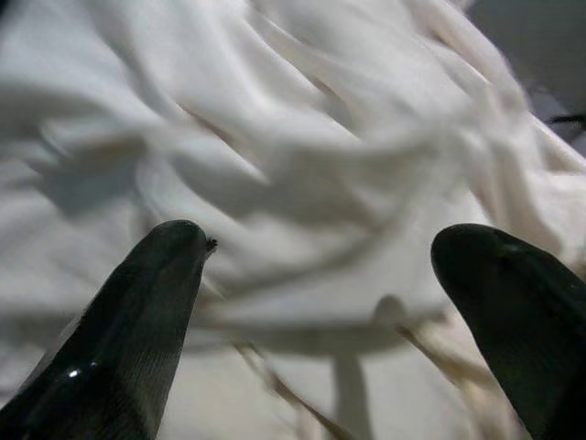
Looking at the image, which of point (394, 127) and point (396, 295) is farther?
point (396, 295)

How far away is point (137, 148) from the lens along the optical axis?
0.11 m

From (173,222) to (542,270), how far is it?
84 mm

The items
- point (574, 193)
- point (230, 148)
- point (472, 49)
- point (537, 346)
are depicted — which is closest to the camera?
point (537, 346)

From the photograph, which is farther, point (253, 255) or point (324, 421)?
point (324, 421)

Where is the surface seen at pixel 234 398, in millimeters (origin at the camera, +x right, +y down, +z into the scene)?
(-22, 69, 139)

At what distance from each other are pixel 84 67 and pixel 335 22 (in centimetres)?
8.3

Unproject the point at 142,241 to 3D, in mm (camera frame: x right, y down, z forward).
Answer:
(-35, 6, 86)

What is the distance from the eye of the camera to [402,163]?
0.12 meters

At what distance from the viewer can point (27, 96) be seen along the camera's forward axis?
0.11 m

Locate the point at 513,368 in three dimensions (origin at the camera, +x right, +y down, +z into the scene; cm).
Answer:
(4.4, 3.1, 7.4)

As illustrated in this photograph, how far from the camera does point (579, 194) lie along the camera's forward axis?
0.26m

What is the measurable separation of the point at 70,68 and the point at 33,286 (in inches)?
2.93

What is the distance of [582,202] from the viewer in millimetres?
258

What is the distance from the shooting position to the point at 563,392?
0.204 feet

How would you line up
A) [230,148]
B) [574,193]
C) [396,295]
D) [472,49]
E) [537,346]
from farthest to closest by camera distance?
[574,193], [472,49], [396,295], [230,148], [537,346]

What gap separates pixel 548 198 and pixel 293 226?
0.674ft

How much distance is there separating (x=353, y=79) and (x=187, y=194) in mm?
65

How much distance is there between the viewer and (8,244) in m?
0.13

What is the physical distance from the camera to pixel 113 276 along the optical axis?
2.78 inches

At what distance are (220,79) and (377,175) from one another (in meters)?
0.06

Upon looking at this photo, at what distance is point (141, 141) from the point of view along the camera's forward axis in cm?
11.1
